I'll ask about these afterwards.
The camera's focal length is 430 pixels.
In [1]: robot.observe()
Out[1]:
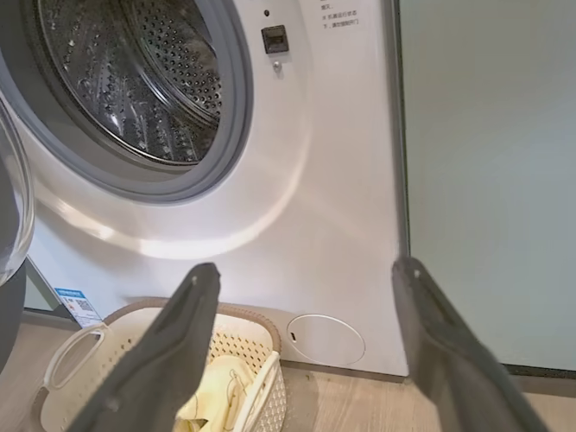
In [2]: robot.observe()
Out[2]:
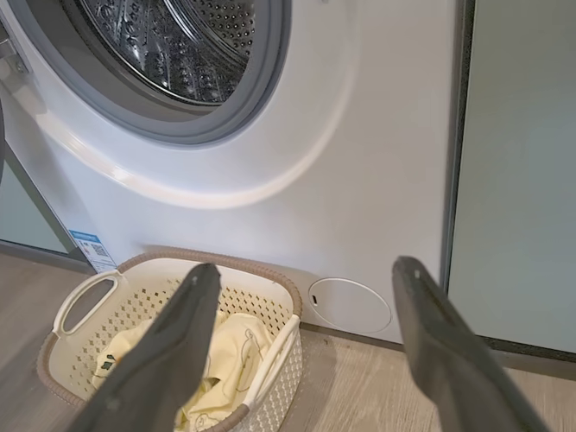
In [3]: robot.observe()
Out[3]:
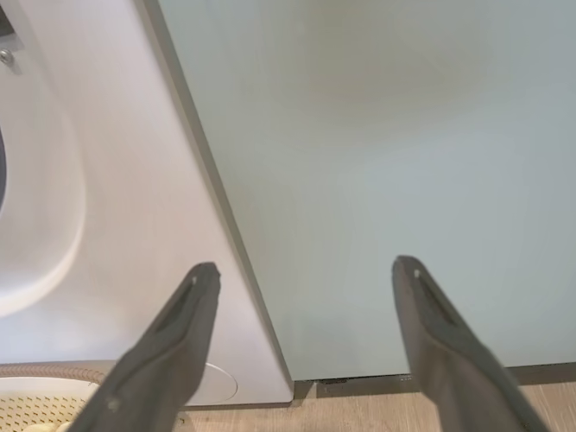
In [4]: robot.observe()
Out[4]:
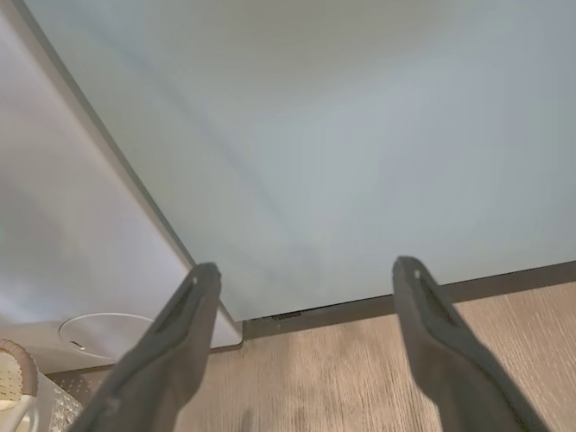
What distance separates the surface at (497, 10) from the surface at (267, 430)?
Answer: The distance is about 16.2 in.
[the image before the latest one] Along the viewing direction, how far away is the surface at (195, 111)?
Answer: Its depth is about 10.5 in.
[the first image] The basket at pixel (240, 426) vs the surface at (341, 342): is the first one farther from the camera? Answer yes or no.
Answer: no
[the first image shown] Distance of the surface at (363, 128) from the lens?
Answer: 15.0 in from the camera.
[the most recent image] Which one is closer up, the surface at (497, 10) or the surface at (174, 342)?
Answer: It looks like the surface at (174, 342) is nearer.
